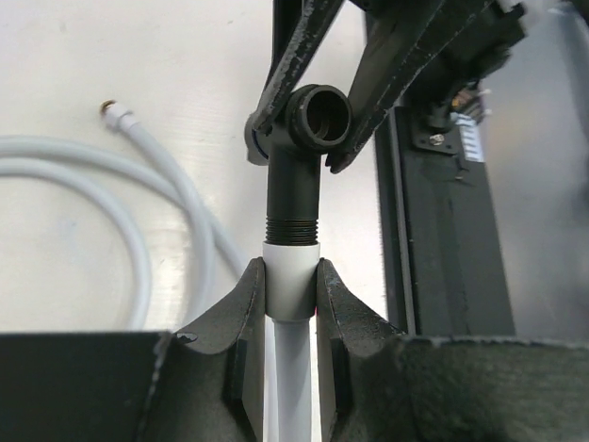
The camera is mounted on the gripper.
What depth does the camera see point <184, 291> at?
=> 327 mm
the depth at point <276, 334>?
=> 144 mm
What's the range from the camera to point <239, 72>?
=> 425 mm
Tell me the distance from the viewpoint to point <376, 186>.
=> 435 mm
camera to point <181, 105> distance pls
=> 387 mm
